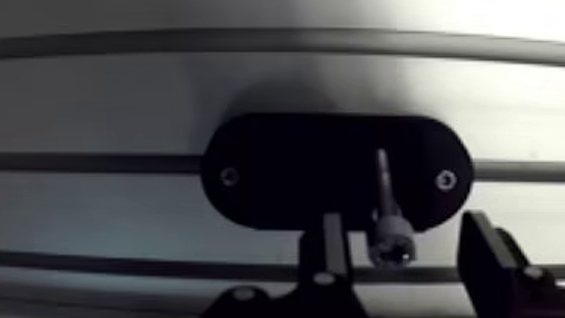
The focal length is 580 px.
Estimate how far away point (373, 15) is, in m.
0.202
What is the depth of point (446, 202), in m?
0.220
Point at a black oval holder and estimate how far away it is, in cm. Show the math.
Position in the image: (284, 170)
Opposite edges: (200, 170), (474, 173)
Apparent span = sqrt((474 - 200)**2 + (173 - 170)**2) = 274 px
Actual span ~ 10.5 cm
Depth = focal length * actual span / apparent span = 580 * 10.5 / 274 = 22.2 cm
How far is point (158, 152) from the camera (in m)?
0.225
